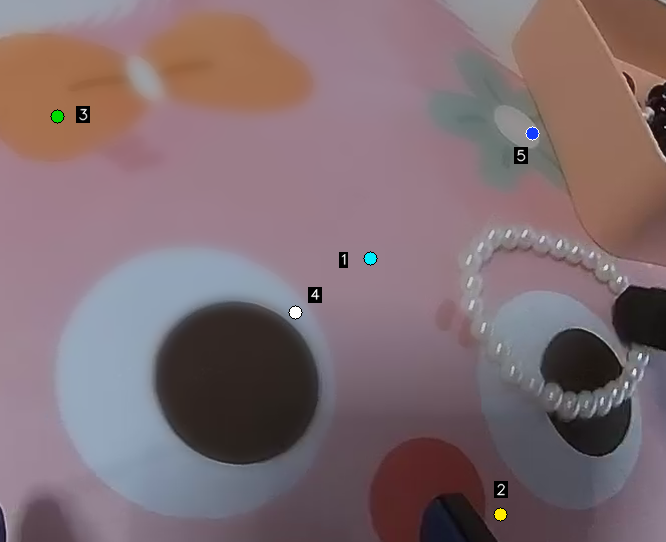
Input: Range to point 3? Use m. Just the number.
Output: 0.165
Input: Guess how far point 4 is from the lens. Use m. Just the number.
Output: 0.160
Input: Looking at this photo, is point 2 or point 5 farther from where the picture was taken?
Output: point 5
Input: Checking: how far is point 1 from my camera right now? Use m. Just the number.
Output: 0.176
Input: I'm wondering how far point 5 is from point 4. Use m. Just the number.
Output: 0.132
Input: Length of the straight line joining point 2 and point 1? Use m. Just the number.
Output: 0.079
